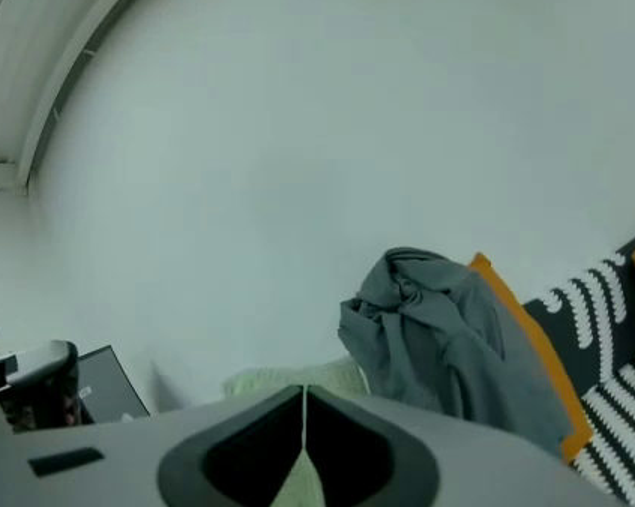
estimated depth of the spot at (204,246): 63.1 cm
depth of the spot at (353,251): 53.7 cm
the spot at (458,92) camera depth: 42.4 cm
z offset the spot at (162,263) from the spot at (407,84): 22.4 cm
